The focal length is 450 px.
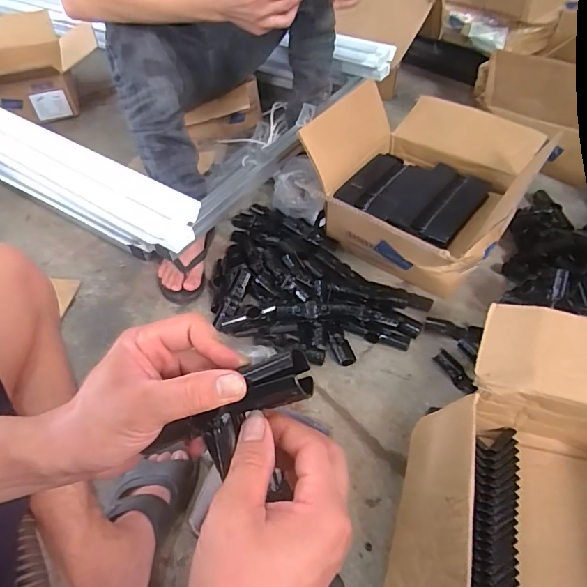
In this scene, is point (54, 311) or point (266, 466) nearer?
point (266, 466)

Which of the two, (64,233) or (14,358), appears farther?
(64,233)

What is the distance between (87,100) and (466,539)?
1.62 metres

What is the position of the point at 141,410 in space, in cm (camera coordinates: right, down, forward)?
(-9.2, 7.1, 27.3)

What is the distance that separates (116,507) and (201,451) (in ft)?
1.35

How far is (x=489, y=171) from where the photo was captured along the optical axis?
100.1 centimetres

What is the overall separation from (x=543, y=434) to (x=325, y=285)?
44.4 centimetres

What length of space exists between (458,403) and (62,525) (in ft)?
1.75

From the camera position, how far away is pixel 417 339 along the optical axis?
862mm

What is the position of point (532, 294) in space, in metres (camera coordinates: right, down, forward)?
(0.429, 0.002, 0.810)

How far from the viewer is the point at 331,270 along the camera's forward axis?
3.008 ft

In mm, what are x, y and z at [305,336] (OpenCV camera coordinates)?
(22, 80, 845)

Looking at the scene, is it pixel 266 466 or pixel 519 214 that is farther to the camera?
pixel 519 214

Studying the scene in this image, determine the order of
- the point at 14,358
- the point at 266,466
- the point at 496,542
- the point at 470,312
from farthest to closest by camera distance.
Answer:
the point at 470,312 → the point at 496,542 → the point at 14,358 → the point at 266,466

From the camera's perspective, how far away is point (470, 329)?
2.833 ft

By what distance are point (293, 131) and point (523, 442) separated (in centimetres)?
79.7

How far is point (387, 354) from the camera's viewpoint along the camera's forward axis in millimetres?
843

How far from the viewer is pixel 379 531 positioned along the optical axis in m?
0.65

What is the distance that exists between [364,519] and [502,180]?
750mm

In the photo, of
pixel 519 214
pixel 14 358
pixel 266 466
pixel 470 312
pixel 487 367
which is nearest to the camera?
pixel 266 466

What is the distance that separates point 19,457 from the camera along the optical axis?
0.941 ft

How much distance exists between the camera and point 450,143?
105.3 cm

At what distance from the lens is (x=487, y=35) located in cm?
128.4
